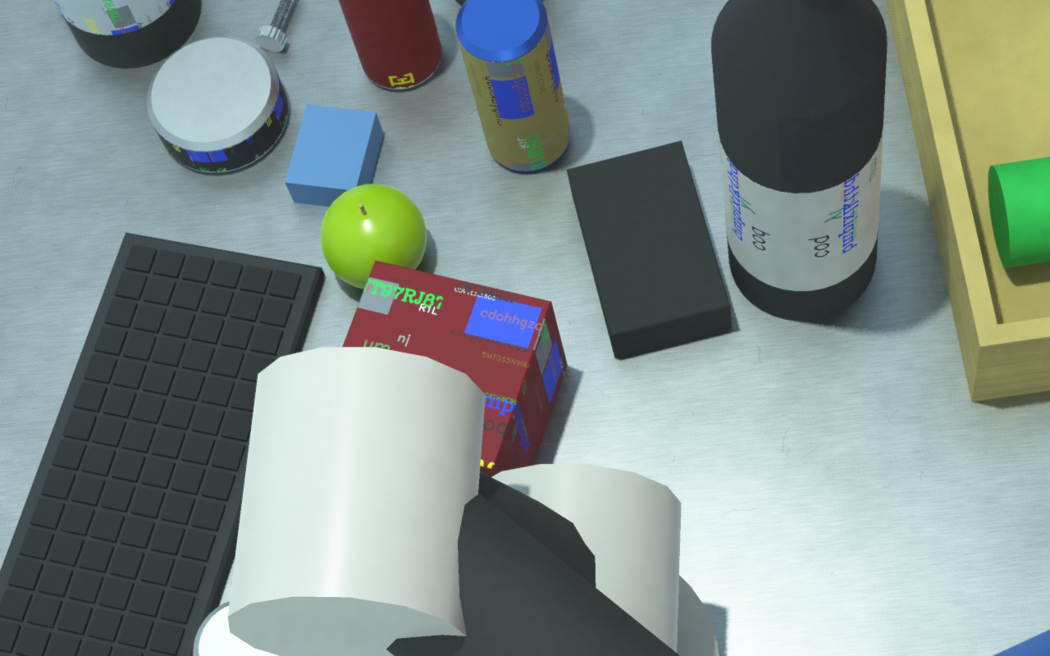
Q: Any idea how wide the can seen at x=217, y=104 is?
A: I'd say 0.08 metres.
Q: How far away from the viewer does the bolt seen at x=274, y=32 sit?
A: 1.38 metres or so.
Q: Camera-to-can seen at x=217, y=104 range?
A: The camera is 1.34 metres from the can seen at x=217, y=104.
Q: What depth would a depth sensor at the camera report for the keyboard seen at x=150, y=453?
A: Around 1.27 metres.
